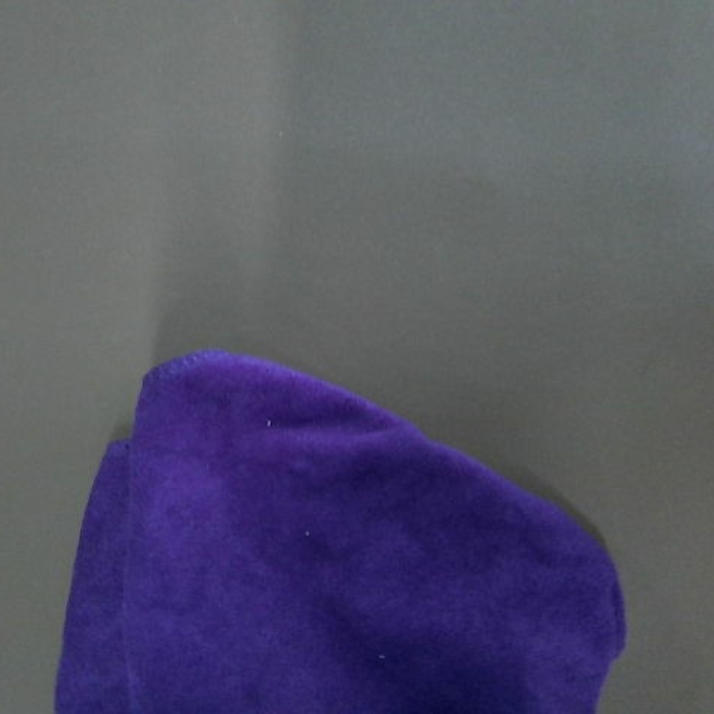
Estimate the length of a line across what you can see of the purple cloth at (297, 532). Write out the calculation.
Physical span ≈ 18.6 cm
Edge pixels: (82, 532), (585, 532)
Apparent span = 585 − 82 = 503 px
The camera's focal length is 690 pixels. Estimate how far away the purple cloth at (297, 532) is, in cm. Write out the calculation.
Distance = focal length × physical span ÷ apparent span = 690 × 18.6 ÷ 503 = 25.5 cm
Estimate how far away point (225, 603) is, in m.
0.254
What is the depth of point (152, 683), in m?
0.251
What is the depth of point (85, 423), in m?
0.279
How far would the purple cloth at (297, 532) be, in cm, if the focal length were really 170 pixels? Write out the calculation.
Distance = focal length × physical span ÷ apparent span = 170 × 18.6 ÷ 503 = 6.3 cm
